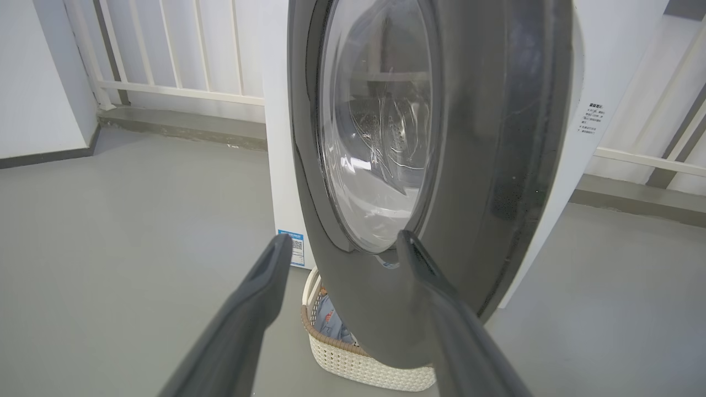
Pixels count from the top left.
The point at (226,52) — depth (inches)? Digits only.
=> 49.4
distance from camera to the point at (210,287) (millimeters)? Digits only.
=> 632
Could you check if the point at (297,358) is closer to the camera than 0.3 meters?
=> no
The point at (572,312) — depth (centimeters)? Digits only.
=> 65.1
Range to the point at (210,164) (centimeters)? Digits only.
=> 120.9
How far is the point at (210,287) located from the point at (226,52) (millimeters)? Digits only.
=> 1112
